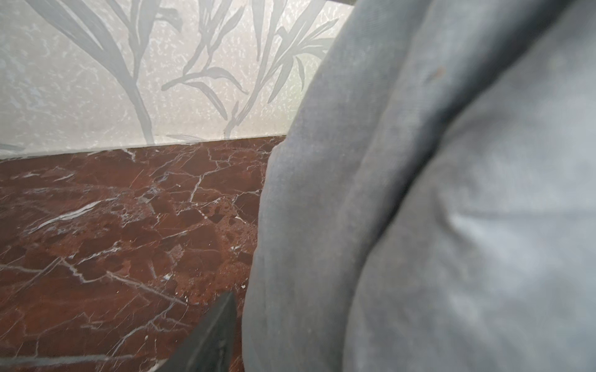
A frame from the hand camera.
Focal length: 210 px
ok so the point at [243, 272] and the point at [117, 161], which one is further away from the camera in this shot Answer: the point at [117, 161]
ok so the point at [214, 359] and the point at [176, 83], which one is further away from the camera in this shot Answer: the point at [176, 83]
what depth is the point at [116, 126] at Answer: 0.53 metres
